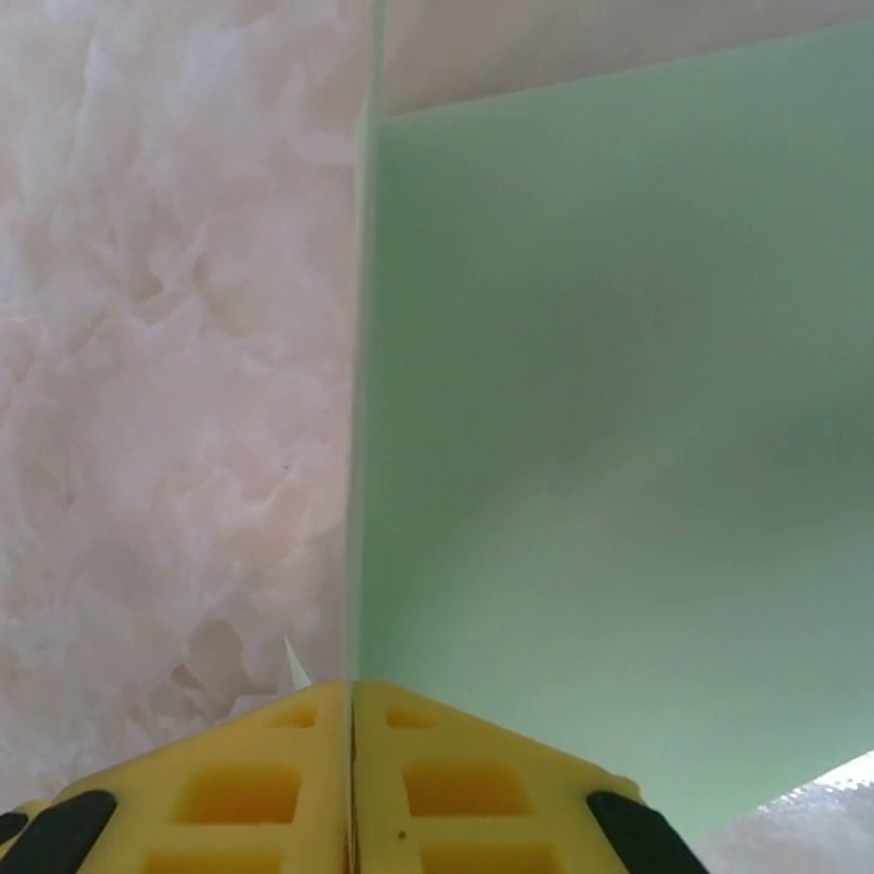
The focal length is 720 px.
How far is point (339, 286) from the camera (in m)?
0.15
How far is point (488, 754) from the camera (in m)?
0.07
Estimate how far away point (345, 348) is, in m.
0.15
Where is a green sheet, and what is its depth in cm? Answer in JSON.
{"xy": [645, 499], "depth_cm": 11.9}
